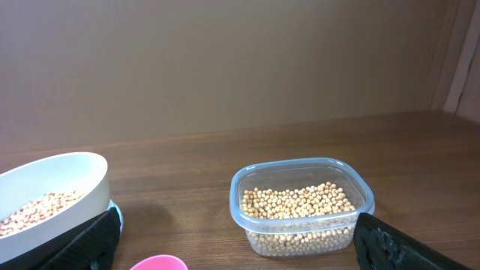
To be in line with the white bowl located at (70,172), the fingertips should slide 25.7 centimetres left.
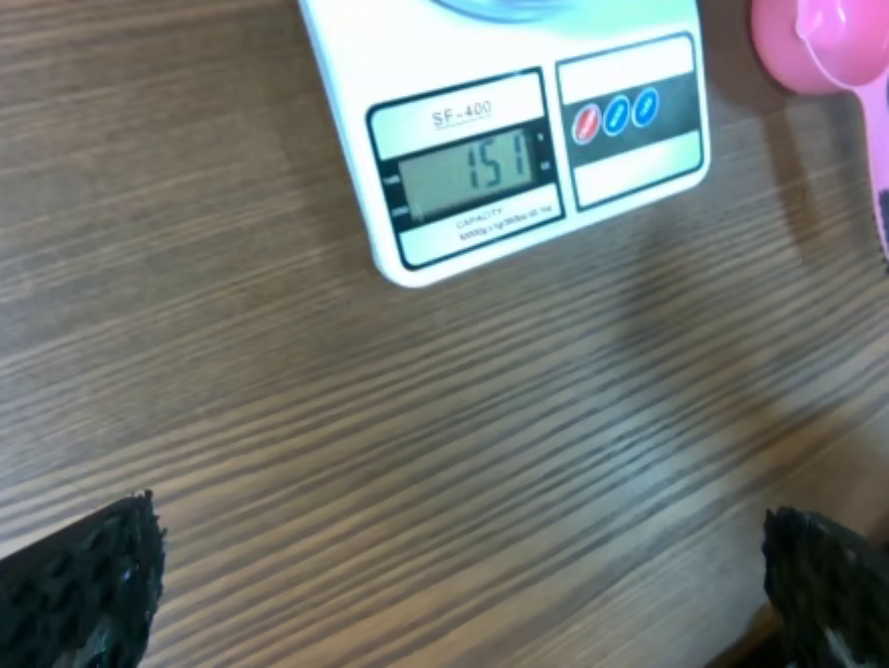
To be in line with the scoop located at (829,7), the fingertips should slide 16.2 centimetres right.
